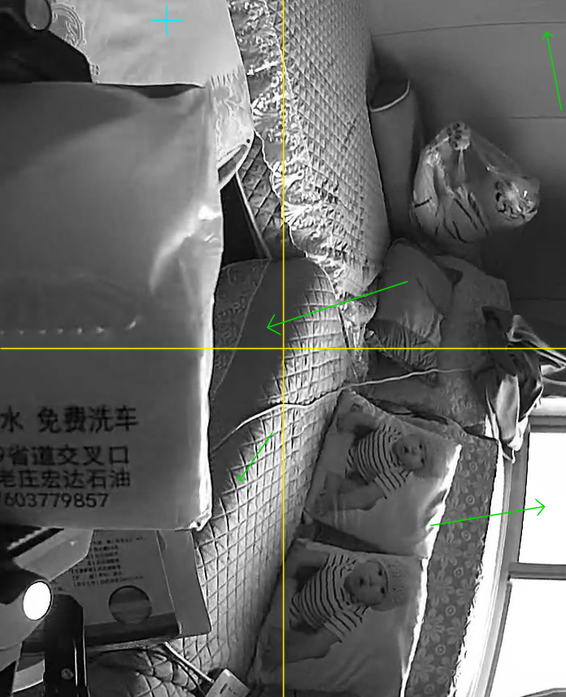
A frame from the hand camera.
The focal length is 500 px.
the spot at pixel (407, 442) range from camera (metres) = 1.36
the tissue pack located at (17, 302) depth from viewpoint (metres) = 0.07
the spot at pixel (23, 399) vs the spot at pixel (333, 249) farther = spot at pixel (333, 249)
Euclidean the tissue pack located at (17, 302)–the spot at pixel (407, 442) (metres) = 1.37
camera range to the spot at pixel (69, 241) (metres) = 0.07
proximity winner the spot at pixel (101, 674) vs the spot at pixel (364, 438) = spot at pixel (101, 674)
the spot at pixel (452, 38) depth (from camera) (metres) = 1.55
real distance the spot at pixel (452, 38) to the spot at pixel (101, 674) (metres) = 2.14
